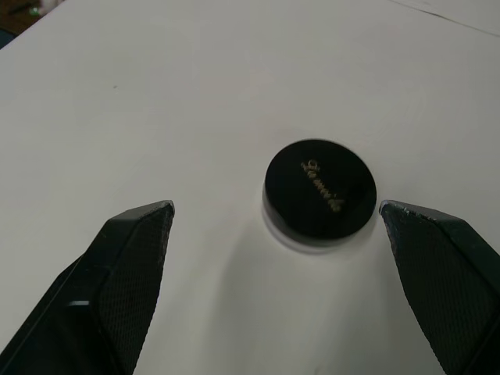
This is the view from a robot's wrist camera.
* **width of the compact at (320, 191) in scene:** 54 mm
